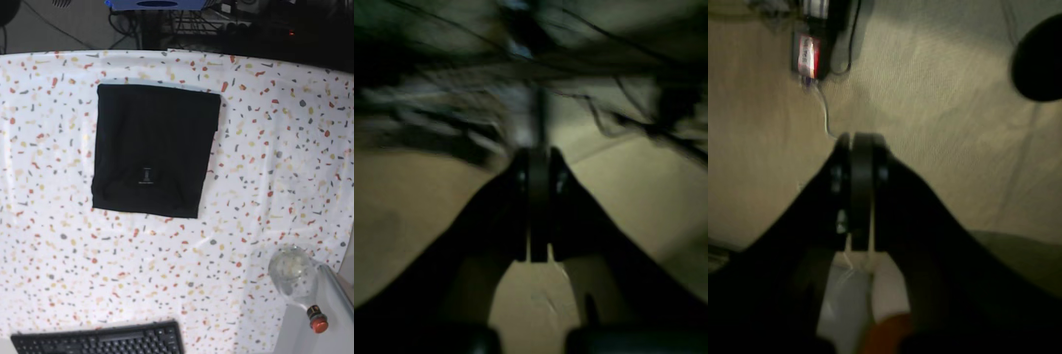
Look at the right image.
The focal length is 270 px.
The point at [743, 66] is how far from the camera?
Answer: It's about 281 millimetres away.
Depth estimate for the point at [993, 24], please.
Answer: 245 millimetres from the camera.
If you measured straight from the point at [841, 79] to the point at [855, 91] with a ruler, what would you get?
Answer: Close to 19 millimetres.
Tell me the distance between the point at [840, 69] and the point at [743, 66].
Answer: roughly 107 millimetres
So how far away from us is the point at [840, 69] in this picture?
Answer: Estimated at 278 millimetres.
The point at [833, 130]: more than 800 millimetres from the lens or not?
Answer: No
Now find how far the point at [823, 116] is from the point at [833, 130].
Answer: That's roughly 20 millimetres.
